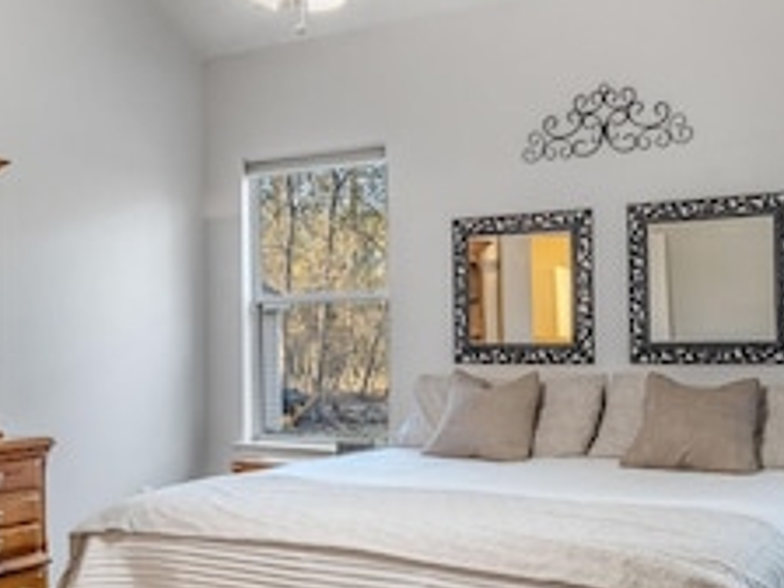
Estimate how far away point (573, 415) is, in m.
4.293
